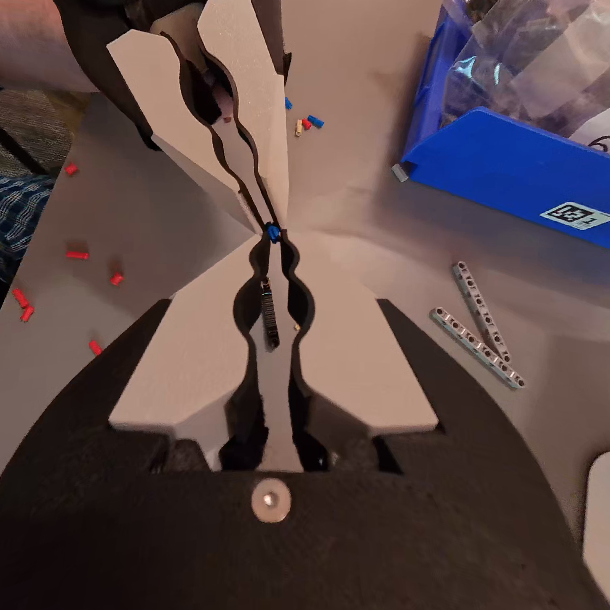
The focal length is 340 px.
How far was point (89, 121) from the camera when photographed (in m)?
0.26

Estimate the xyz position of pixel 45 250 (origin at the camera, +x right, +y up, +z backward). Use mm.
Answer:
(-202, 43, -240)

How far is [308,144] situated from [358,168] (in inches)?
2.03

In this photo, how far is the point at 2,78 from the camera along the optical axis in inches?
9.26

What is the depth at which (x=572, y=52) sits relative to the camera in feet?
0.79

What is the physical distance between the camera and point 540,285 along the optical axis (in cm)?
31.7

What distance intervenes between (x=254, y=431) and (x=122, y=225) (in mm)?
189

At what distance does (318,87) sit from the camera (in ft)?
1.02

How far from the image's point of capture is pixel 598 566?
28.0 cm

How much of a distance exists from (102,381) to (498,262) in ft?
1.07

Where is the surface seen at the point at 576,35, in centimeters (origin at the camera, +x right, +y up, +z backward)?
(18.7, 18.9, -23.3)

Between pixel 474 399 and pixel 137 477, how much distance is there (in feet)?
0.21

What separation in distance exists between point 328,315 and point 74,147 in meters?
0.29

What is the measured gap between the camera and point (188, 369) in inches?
2.91

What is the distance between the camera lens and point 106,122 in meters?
0.27

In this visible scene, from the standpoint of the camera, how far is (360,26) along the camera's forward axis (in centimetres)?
33.3

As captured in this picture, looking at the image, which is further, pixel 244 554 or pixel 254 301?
pixel 254 301

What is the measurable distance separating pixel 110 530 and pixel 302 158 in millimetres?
298

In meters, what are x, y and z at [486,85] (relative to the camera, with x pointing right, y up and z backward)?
(0.120, 0.148, -0.222)
